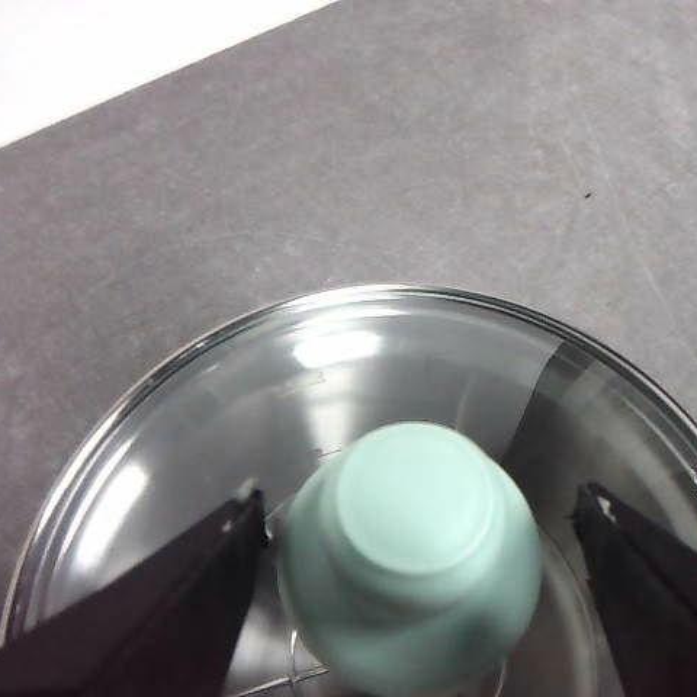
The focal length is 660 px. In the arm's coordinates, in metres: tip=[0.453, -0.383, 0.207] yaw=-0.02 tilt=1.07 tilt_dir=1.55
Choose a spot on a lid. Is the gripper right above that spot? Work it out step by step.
Lid: pixel (283, 385)
Going straight down, the gripper lands at: (427, 507)
Error right in the image ≈ -0.037 m
Error up in the image ≈ 0.047 m
Image right, in the arm's axes = (cos(yaw), sin(yaw)) = (cos(-0.02), sin(-0.02)) = (1.000, -0.020)
Image up, in the arm's axes = (-sin(yaw), cos(yaw)) = (0.020, 1.000)
Move = error right * image right + error up * image up = -0.037 * (1.000, -0.020) + 0.047 * (0.020, 1.000) = (-0.036, 0.048) m
Goal = tip + move = (0.453, -0.383) + (-0.036, 0.048) = (0.417, -0.335) m
Distance to move = sqrt((-0.036)^2 + 0.048^2) = 0.060 m
Lined up (within 0.02 m)? 0.060 >= 0.02, so no
